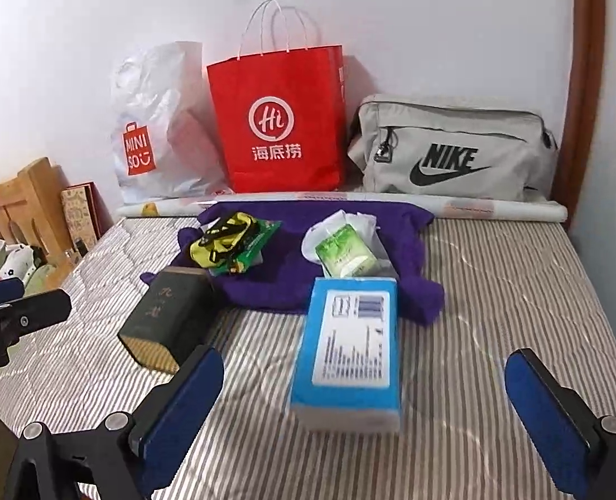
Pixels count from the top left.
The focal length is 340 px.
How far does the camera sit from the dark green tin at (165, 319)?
35 centimetres

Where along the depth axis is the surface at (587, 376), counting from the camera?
27 centimetres

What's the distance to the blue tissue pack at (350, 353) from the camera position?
29 centimetres

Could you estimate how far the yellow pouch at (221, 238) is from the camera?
48 centimetres

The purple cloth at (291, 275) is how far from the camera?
47 centimetres

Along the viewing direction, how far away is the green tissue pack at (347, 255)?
41 centimetres

